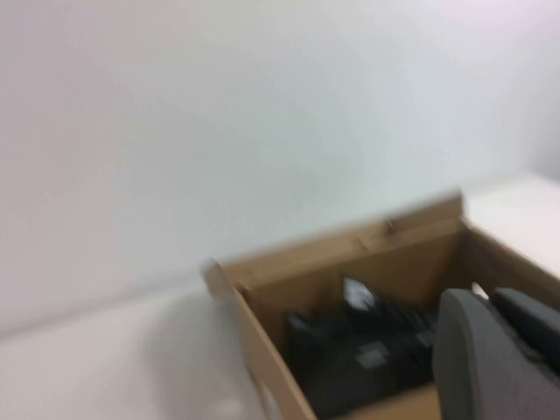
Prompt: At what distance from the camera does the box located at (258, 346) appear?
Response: approx. 52.9 centimetres

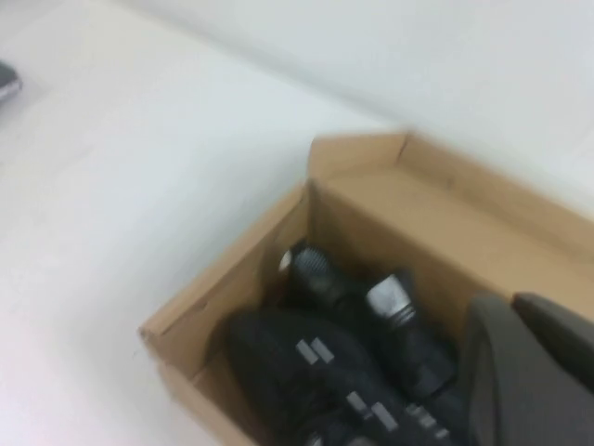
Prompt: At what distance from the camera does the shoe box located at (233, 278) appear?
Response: approx. 48.8 centimetres

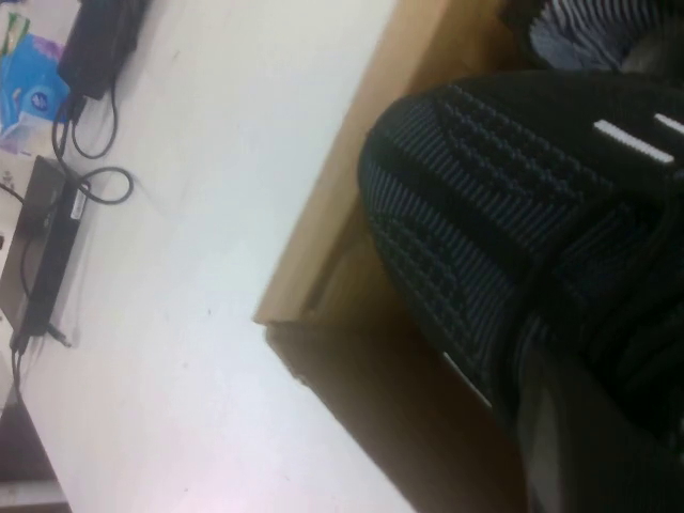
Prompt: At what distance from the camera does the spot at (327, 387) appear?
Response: approx. 25.0 centimetres

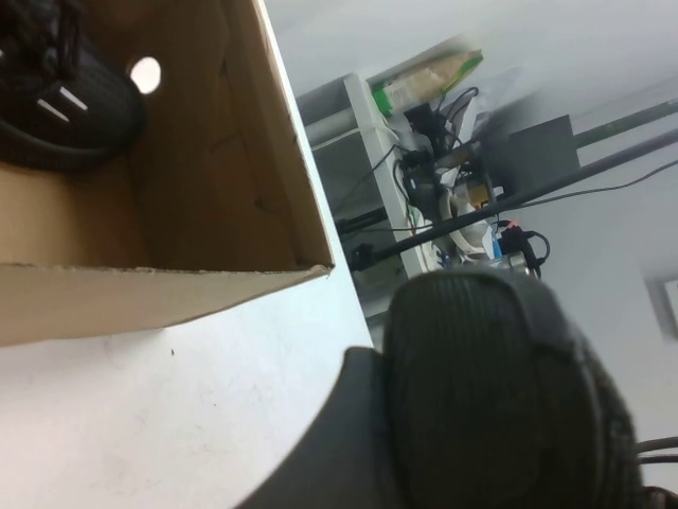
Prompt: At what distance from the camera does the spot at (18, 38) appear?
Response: approx. 27.5 centimetres

